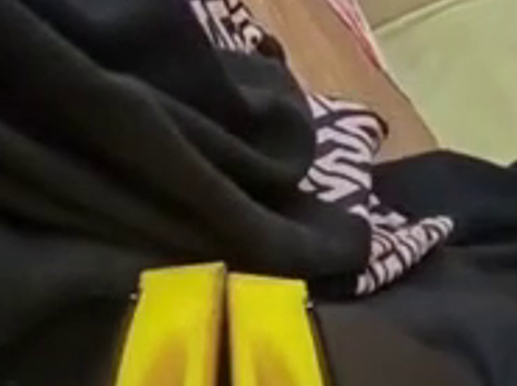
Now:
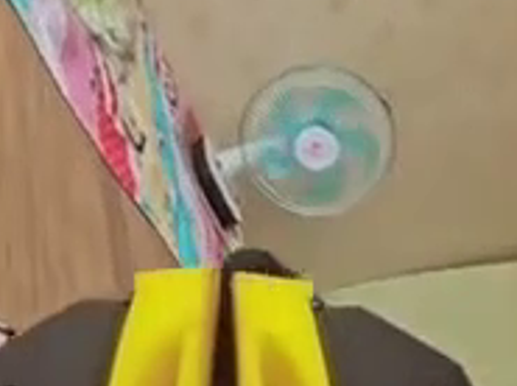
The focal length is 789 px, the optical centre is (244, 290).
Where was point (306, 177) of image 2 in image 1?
out of view
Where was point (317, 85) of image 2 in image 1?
out of view
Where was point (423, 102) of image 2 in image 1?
out of view
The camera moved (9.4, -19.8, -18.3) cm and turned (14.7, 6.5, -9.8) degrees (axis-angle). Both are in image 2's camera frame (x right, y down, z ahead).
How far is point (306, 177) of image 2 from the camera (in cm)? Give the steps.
In image 1: out of view, so can't triangulate
Depth ≈ 206.0 cm
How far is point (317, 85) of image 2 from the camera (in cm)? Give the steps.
In image 1: out of view, so can't triangulate
Depth ≈ 198.0 cm
